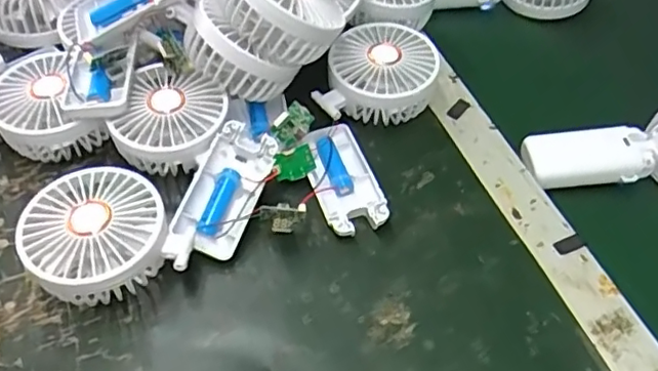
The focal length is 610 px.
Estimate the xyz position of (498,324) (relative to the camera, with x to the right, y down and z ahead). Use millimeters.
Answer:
(109, 89, 388)

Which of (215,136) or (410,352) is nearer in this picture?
(410,352)

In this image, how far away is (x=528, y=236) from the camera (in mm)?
429

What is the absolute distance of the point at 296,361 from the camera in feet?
1.21

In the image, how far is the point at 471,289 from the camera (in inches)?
15.93

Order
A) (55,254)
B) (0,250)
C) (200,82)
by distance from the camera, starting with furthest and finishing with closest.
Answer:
(200,82), (0,250), (55,254)

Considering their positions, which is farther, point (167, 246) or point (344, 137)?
point (344, 137)

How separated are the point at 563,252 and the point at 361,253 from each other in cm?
14.0

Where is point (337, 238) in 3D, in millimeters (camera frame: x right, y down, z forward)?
(6, 37, 420)

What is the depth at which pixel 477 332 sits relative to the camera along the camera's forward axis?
0.38m

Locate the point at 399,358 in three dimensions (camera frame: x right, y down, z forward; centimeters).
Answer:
(4.3, 10.6, 37.0)

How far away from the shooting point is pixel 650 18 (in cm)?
59.1

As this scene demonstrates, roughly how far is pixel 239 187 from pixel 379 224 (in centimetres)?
10.1

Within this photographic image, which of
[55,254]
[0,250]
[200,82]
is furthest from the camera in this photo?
[200,82]

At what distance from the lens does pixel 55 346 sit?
1.214ft

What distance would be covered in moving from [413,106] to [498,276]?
0.15 metres

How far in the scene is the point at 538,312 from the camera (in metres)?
0.39

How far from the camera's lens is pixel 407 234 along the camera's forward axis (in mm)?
431

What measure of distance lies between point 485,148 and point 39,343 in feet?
1.13

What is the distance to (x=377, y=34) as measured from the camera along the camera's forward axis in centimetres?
50.6

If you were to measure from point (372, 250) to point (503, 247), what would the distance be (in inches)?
3.64

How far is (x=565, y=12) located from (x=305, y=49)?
32.0 cm
